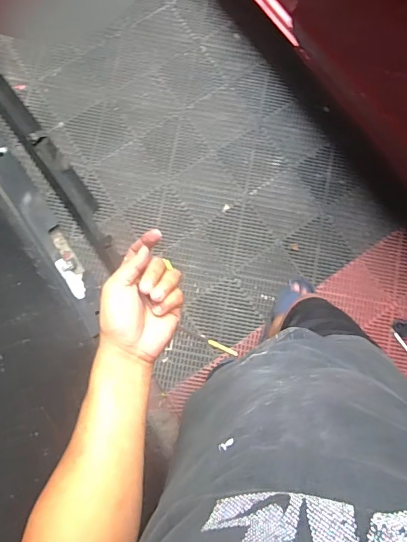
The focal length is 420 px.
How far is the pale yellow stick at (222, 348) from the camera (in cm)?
140.1
